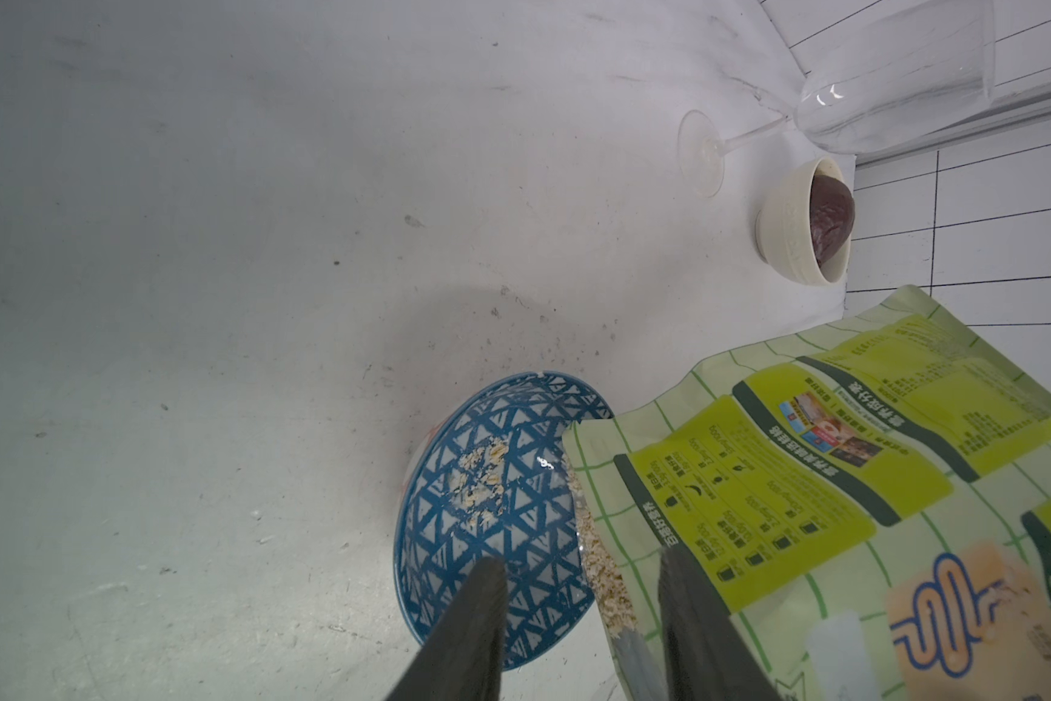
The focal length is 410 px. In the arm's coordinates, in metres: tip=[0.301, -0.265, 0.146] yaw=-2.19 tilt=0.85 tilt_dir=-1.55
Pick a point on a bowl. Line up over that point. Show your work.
Bowl: at (783, 219)
Where the gripper would land: (417, 478)
Error right in the picture: about 0.336 m
Error up in the picture: about 0.146 m
Picture right, in the arm's axes = (cos(yaw), sin(yaw)) = (cos(-2.19), sin(-2.19)) = (-0.580, -0.814)
Picture up, in the arm's axes = (-sin(yaw), cos(yaw)) = (0.814, -0.580)
Move = error right * picture right + error up * picture up = 0.336 * (-0.580, -0.814) + 0.146 * (0.814, -0.580) = (-0.076, -0.358) m
Goal = tip + move = (0.301, -0.265) + (-0.076, -0.358) = (0.225, -0.623) m
Distance to move = sqrt((-0.076)^2 + (-0.358)^2) = 0.366 m
Already lined up (within 0.02 m)? 0.366 >= 0.02, so no
